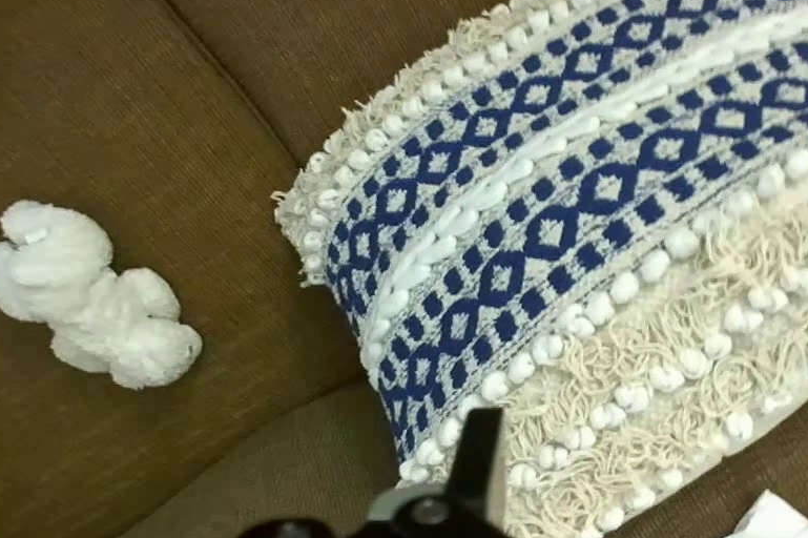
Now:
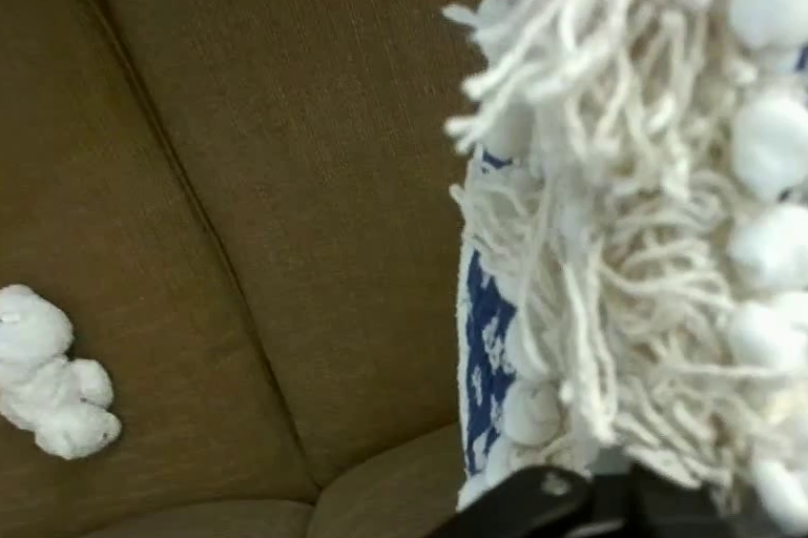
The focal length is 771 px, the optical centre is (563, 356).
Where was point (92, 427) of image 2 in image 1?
[175, 341]
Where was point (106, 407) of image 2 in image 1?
[176, 319]
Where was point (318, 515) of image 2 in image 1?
hidden
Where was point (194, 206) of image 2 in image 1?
[197, 41]
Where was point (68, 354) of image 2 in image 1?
[114, 266]
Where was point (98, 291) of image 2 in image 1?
[120, 182]
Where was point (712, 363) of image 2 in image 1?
moved
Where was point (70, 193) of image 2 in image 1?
[44, 64]
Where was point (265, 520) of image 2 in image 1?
hidden
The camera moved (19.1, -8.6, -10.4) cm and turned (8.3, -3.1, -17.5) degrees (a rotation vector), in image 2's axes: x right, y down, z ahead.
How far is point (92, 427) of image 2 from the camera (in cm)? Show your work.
Same point in image 1: (175, 341)
Lens distortion: small
Corrected for the turn = (175, 341) rotated by (-8.3, 3.1, 17.5) degrees = (231, 343)
Shift in x = 231 - 92 = 139 px
Pixels from centre = 231 - 563 = -332 px
Depth = (focal length * move right - pixels from centre * move ahead) / shift = (771 * 19.1 - (-332) * (-10.4)) / 139 = (14726.1 - 3452.8) / 139 = 11273.3 / 139 = 81.1 cm
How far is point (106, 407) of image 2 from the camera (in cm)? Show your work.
Same point in image 1: (176, 319)
Lens distortion: small
Corrected for the turn = (176, 319) rotated by (-8.3, 3.1, 17.5) degrees = (240, 324)
Shift in x = 240 - 106 = 134 px
Pixels from centre = 240 - 563 = -323 px
Depth = (focal length * move right - pixels from centre * move ahead) / shift = (771 * 19.1 - (-323) * (-10.4)) / 134 = (14726.1 - 3359.2) / 134 = 11366.9 / 134 = 84.8 cm
